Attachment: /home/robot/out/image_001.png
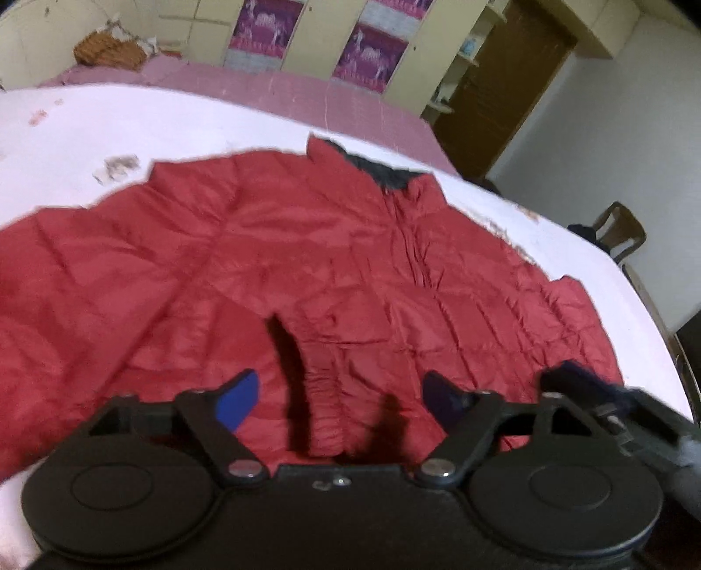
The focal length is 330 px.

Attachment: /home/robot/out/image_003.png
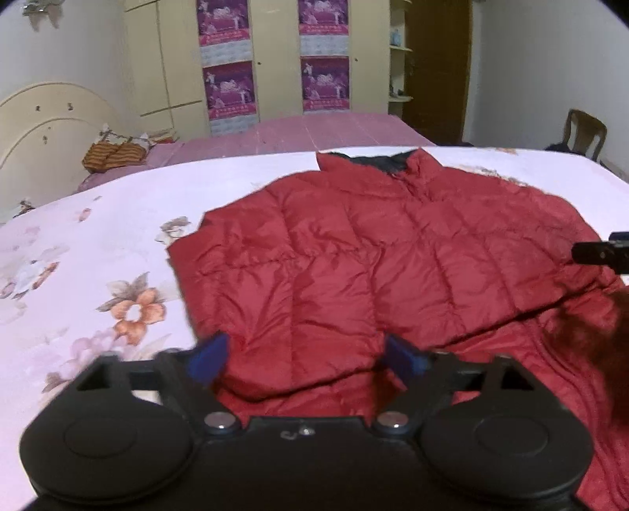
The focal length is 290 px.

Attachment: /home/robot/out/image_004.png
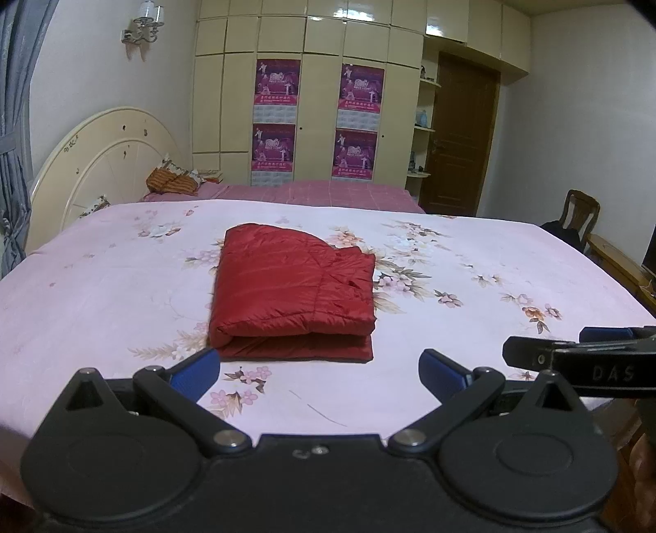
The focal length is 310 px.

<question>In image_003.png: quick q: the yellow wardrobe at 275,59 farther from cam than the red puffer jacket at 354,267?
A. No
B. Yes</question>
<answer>B</answer>
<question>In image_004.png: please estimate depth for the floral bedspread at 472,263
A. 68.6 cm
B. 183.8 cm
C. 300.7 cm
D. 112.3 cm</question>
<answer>A</answer>
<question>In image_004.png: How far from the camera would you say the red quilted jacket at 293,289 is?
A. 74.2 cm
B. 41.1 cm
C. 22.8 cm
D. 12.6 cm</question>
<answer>B</answer>
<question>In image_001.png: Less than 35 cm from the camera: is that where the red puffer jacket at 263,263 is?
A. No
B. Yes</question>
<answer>B</answer>
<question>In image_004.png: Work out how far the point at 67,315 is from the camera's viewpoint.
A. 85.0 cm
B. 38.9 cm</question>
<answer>B</answer>
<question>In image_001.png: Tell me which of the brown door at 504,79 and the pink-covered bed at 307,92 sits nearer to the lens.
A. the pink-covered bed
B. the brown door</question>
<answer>A</answer>
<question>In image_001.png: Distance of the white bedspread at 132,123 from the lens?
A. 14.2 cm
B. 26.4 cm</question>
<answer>B</answer>
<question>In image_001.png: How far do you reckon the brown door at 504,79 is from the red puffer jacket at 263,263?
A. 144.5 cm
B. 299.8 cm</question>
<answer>B</answer>
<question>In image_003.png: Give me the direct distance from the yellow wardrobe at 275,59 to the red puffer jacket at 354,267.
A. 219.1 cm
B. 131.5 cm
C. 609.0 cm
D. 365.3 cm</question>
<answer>A</answer>
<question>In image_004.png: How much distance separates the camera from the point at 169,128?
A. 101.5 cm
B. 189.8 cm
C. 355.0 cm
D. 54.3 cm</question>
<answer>B</answer>
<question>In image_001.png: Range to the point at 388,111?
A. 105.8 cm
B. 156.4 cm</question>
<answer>B</answer>
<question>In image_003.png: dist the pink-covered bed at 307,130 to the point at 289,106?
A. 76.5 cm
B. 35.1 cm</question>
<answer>A</answer>
